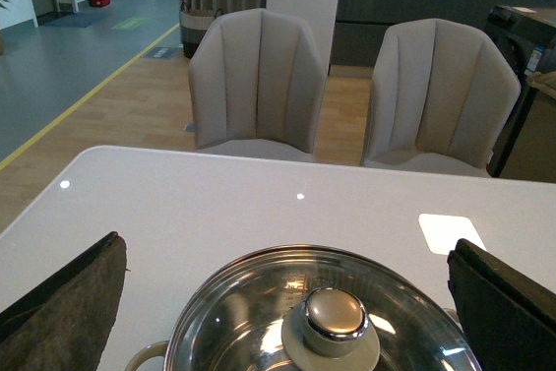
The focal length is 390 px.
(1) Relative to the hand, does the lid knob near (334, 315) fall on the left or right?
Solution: Right, as far as I can tell.
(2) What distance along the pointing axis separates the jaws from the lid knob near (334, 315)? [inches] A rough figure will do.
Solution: 4 in in the pointing direction.
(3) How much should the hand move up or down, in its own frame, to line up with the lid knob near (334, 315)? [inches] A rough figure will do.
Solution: Go 6 in down.
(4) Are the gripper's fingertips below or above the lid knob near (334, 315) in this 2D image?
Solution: The gripper's fingertips appear above the lid knob near (334, 315) in the 2D image.
